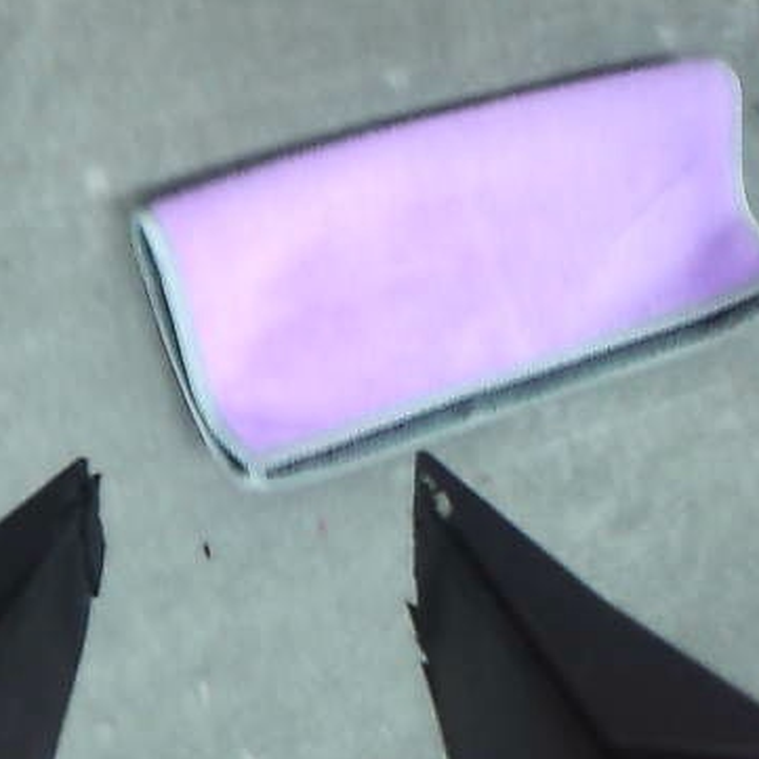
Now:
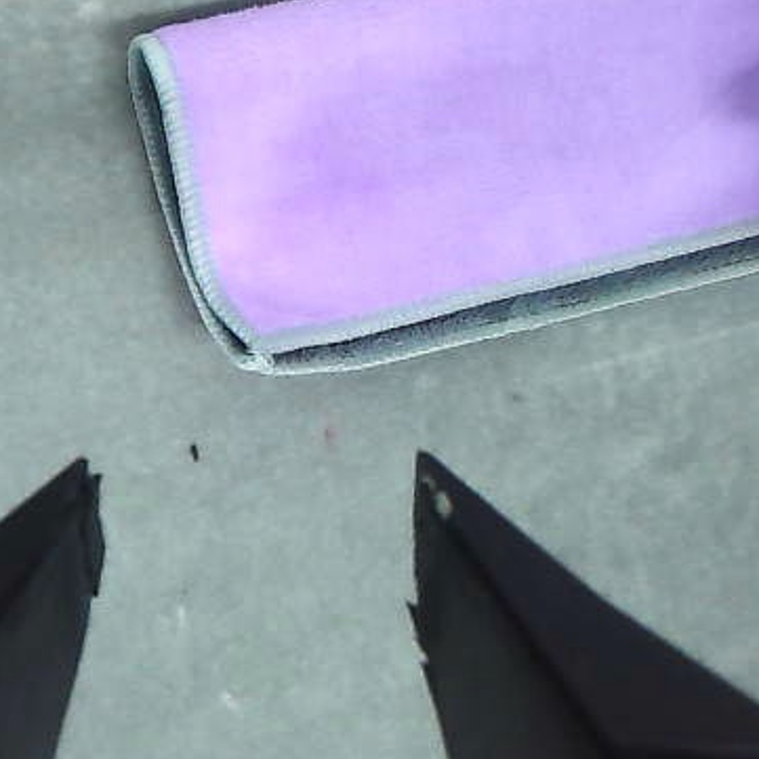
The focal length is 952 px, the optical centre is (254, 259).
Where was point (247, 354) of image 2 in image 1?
[243, 471]
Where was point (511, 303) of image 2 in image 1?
[473, 401]
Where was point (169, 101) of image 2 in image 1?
[166, 268]
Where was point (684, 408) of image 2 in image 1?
[633, 475]
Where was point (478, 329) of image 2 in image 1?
[445, 425]
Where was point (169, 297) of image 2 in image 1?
[177, 423]
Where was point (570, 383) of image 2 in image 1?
[530, 463]
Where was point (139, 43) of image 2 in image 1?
[139, 220]
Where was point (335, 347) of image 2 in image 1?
[320, 456]
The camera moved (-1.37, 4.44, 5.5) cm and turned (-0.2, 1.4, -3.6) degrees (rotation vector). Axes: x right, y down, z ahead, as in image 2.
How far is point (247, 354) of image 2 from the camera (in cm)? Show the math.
In image 1: (243, 471)
Lens distortion: small
With the camera's turn undone = (243, 471) rotated by (0.2, -1.4, 3.6) degrees = (207, 466)
Disparity in y = 466 − 354 = 112 px
Pixels from centre = 466 − 259 = 207 px
Depth = (focal length × move down − pixels from centre × move ahead) / disparity = (952 × 4.44 − 207 × 5.5) / 112 = (4226.88 − 1138.5) / 112 = 3088.38 / 112 = 27.6 cm
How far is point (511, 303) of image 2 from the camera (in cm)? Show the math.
In image 1: (473, 401)
Lens distortion: small
With the camera's turn undone = (473, 401) rotated by (0.2, -1.4, 3.6) degrees = (439, 410)
Disparity in y = 410 − 303 = 107 px
Pixels from centre = 410 − 259 = 151 px
Depth = (focal length × move down − pixels from centre × move ahead) / disparity = (952 × 4.44 − 151 × 5.5) / 107 = (4226.88 − 830.5) / 107 = 3396.38 / 107 = 31.7 cm
